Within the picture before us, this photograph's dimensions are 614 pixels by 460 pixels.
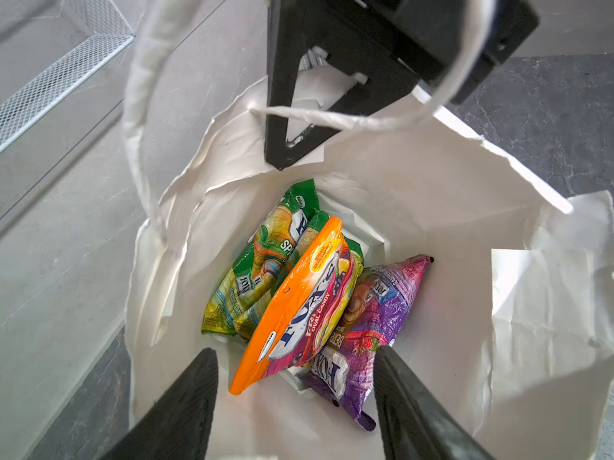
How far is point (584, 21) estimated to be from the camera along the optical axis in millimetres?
433

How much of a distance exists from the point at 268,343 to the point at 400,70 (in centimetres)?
16.3

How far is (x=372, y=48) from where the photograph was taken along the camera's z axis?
0.096 m

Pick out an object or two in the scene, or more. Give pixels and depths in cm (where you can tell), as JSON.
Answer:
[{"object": "paper bag", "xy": [464, 238]}, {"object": "purple packet", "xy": [378, 319], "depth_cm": 20.9}, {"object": "orange packet", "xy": [302, 303], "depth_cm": 18.6}]

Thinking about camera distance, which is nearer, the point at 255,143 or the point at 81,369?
the point at 255,143

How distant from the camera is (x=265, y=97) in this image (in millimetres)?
122

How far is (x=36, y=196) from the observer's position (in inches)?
13.23

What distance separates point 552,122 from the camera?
382 millimetres

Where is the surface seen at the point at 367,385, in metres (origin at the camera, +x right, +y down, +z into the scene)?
(0.044, 0.106, 0.197)

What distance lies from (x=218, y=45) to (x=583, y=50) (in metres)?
0.631

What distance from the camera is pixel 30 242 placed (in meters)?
0.345

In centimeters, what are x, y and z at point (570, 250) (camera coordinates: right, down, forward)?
(12.4, 0.9, 12.8)

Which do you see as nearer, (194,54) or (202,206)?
(202,206)

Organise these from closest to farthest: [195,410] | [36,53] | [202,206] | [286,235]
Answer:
1. [195,410]
2. [202,206]
3. [286,235]
4. [36,53]

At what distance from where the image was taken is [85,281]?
41.3 cm

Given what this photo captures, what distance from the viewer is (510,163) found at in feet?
0.454

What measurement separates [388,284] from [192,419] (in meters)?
0.176

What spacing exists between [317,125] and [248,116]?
36 mm
